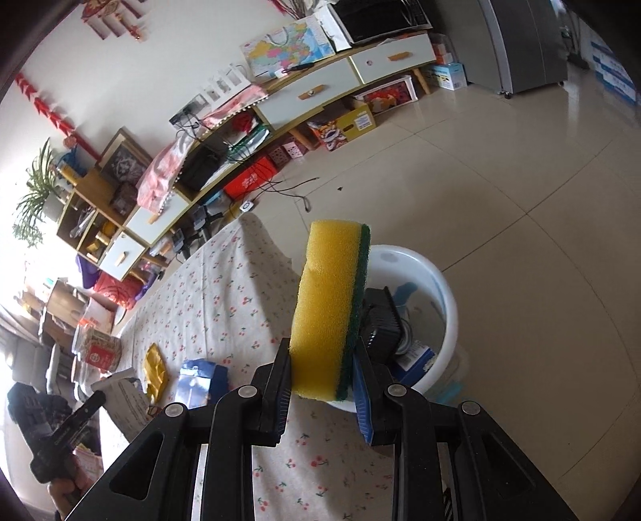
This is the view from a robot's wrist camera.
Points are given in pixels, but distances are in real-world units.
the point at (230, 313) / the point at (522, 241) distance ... 67.5 centimeters
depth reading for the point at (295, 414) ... 23.0 centimeters
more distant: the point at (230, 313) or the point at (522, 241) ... the point at (522, 241)
